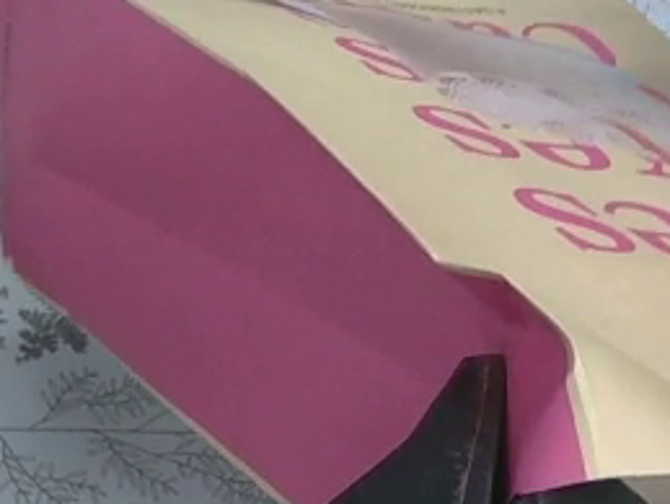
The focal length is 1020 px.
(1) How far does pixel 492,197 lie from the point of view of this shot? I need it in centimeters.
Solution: 15.2 centimeters.
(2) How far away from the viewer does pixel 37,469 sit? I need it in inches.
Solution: 17.0 inches.
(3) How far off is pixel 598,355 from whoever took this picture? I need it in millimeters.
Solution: 116 millimeters.
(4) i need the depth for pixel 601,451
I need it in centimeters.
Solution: 9.9 centimeters.
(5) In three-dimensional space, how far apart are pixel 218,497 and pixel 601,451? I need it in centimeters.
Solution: 36.3 centimeters.
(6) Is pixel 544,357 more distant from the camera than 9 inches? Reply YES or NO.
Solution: NO.
